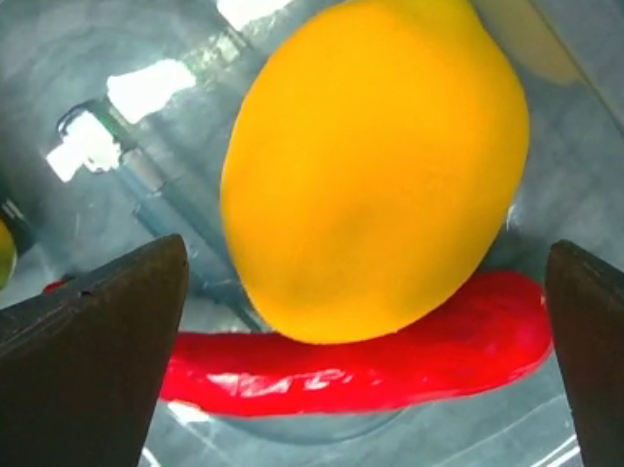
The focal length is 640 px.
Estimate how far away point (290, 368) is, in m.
0.17
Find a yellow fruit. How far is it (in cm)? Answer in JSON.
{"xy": [377, 155], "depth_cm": 13.5}
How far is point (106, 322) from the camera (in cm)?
10.9
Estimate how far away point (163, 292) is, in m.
0.14
